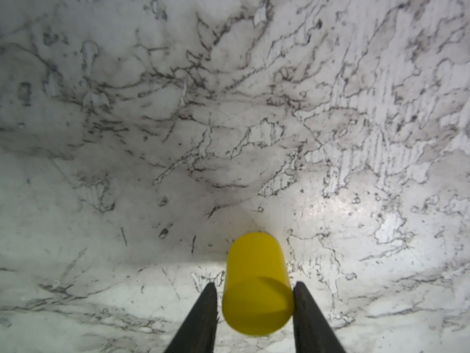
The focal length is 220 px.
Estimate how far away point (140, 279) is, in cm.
11.8
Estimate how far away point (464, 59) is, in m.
0.093
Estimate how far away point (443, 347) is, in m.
0.143
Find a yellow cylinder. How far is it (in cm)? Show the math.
Pixel: (257, 299)
Edge pixels: (225, 283), (289, 283)
Apparent size = 289 - 225 = 64 px
Real size ≈ 2.6 cm
Distance = focal length × real size / apparent size = 220 × 2.6 / 64 = 8.9 cm
